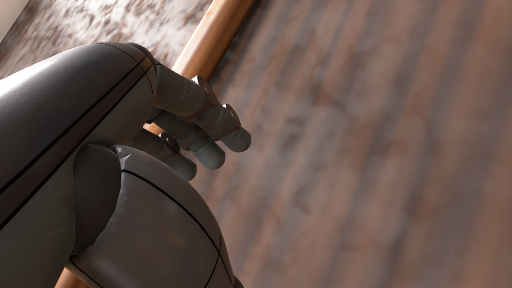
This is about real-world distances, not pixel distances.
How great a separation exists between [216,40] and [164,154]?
0.652 feet

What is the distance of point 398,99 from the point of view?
282 millimetres

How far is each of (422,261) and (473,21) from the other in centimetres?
18.2

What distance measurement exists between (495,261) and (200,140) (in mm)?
182

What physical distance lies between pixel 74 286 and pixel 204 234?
0.299 m

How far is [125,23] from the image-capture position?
575mm

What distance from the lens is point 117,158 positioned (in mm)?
90

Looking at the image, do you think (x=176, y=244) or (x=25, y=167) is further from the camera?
(x=176, y=244)

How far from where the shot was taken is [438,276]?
0.219m

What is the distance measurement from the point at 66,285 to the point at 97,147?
0.300 m

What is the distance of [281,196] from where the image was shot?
297mm

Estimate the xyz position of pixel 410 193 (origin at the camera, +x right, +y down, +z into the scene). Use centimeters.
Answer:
(10.3, 3.3, 24.7)

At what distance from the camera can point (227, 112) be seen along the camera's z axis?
210mm

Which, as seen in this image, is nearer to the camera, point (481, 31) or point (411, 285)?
point (411, 285)

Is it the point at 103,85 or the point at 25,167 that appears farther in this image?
the point at 103,85

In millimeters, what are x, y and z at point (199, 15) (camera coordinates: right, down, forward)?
(-72, -165, 477)

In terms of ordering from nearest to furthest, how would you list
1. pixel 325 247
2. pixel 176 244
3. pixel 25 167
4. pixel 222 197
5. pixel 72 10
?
1. pixel 25 167
2. pixel 176 244
3. pixel 325 247
4. pixel 222 197
5. pixel 72 10

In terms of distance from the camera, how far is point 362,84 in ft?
0.999

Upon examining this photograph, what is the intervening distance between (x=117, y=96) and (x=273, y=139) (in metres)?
0.229

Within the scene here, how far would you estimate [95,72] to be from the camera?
10.3cm

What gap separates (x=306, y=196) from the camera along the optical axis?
28.6 cm

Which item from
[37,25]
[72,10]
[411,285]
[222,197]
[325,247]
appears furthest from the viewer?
[37,25]

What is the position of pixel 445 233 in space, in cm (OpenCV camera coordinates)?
(11.5, 5.5, 22.7)
